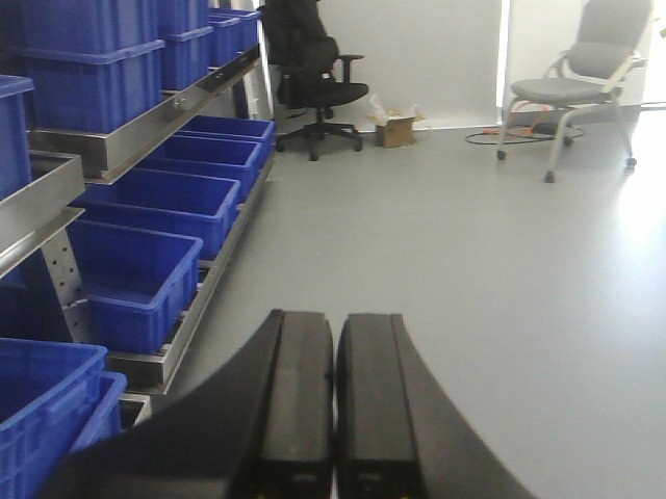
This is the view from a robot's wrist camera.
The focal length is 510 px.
Could you estimate how far the surface at (x=634, y=59) is from the camera? roughly 2.67 m
Compute the depth of the surface at (x=123, y=339) in camera coordinates. roughly 1.25 m
What's the camera's distance to the surface at (x=58, y=340)? roughly 1.09 m
Judge whether the surface at (x=380, y=210) lies more than 4.8 m away from the camera. Yes or no? no
What's the range from the camera to the surface at (x=94, y=90)? roughly 0.97 m
farther from camera: the surface at (x=262, y=341) or the surface at (x=411, y=103)? the surface at (x=411, y=103)
